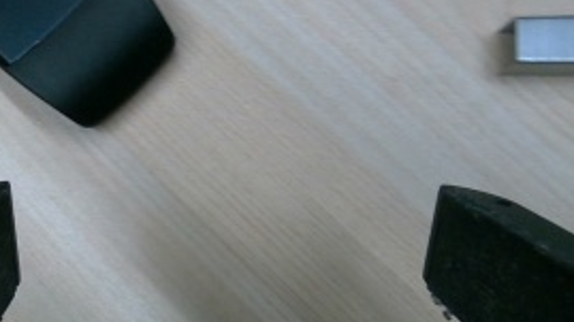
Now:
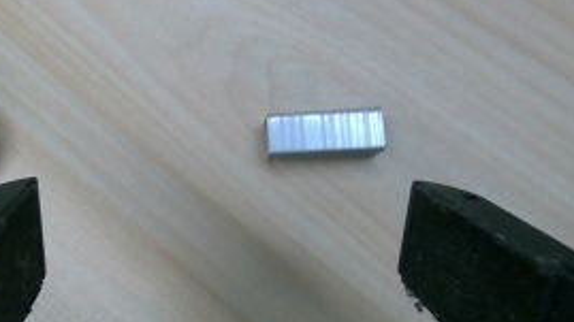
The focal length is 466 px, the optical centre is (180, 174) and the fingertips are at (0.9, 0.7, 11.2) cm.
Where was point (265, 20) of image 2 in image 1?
out of view
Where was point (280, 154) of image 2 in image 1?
[531, 64]
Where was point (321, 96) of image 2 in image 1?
[573, 2]
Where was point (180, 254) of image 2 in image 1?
[385, 172]
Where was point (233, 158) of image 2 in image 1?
[455, 68]
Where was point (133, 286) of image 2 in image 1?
[330, 206]
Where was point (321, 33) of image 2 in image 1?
out of view
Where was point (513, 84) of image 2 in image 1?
out of view
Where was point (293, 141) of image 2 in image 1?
[550, 49]
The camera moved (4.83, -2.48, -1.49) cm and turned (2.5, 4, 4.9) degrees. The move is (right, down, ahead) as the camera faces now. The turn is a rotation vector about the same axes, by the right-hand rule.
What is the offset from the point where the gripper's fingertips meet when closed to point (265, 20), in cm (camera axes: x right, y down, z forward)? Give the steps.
Match in image 1: out of view, so can't triangulate
Estimated depth ≈ 15.5 cm
Right of the camera = (x - centre x) * depth / focal length = (265 - 180) * 15.5 / 466 = 2.8 cm
Down from the camera = (y - centre y) * depth / focal length = (20 - 174) * 15.5 / 466 = -5.1 cm
From the fingertips = (right, down, depth) - fingertips = (2.8, -5.1, 15.5) - (0.9, 0.7, 11.2) = (1.9, -5.8, 4.3) cm
Is that point where the fingertips would close? no
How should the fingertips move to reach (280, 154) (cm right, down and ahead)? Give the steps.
Match in image 1: (531, 64)
Lens distortion: small
Corrected for the turn = (531, 64) rotated by (-2.5, -4, -4.9) degrees = (470, 63)
Shift in x = 470 - 280 = 190 px
Pixels from centre = 470 - 180 = 290 px
Depth = (focal length * move right - pixels from centre * move ahead) / shift = (466 * 4.83 - 290 * (-1.49)) / 190 = (2250.78 - (-432.1)) / 190 = 2682.88 / 190 = 14.1 cm
Right of the camera = (x - centre x) * depth / focal length = (280 - 180) * 14.1 / 466 = 3.0 cm
Down from the camera = (y - centre y) * depth / focal length = (154 - 174) * 14.1 / 466 = -0.6 cm
From the fingertips = (right, down, depth) - fingertips = (3.0, -0.6, 14.1) - (0.9, 0.7, 11.2) = (2.1, -1.3, 2.9) cm
Is that point where the fingertips would close? no
